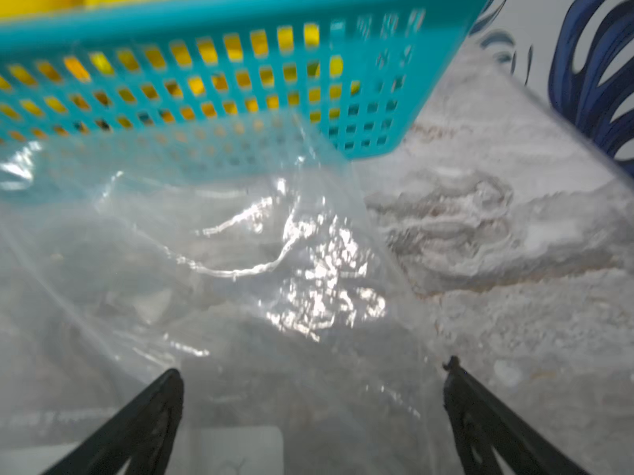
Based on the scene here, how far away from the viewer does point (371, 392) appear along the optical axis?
0.119m

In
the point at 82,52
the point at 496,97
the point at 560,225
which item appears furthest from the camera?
the point at 496,97

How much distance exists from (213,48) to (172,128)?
56mm

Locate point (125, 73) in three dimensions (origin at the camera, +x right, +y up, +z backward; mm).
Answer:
(-78, 62, -107)

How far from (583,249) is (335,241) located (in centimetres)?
13.9

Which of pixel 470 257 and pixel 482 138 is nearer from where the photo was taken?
pixel 470 257

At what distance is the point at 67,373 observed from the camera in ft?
0.425

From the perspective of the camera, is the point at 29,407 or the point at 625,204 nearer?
the point at 29,407

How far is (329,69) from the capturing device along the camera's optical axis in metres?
0.119

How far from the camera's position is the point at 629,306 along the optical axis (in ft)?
0.433

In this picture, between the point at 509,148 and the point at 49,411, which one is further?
the point at 509,148

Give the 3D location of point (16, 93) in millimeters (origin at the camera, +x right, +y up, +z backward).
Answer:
(-125, 56, -109)

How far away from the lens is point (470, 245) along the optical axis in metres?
0.154

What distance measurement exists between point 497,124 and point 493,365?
0.574ft

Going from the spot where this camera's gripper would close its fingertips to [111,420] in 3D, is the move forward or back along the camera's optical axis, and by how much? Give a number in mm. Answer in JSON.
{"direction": "back", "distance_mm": 25}

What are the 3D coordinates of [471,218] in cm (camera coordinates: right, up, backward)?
(9.5, 1.1, -16.4)

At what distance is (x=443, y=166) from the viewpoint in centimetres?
18.8

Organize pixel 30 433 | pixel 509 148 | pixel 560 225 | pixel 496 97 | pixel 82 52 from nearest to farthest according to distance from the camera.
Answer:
1. pixel 82 52
2. pixel 30 433
3. pixel 560 225
4. pixel 509 148
5. pixel 496 97

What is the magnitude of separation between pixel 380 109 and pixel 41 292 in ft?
0.709

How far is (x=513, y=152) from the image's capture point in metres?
0.193

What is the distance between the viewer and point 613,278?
0.458 feet

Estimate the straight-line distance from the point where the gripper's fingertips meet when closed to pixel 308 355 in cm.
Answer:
3.3

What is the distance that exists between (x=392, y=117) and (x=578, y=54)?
0.189 m

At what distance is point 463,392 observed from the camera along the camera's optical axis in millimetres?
85

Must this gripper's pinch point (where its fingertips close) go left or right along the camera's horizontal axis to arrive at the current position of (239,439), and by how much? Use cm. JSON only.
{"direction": "left", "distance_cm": 3.3}

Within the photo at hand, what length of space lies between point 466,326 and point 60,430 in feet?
0.625

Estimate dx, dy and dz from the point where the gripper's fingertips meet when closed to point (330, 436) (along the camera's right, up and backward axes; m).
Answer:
(0.005, -0.028, -0.015)
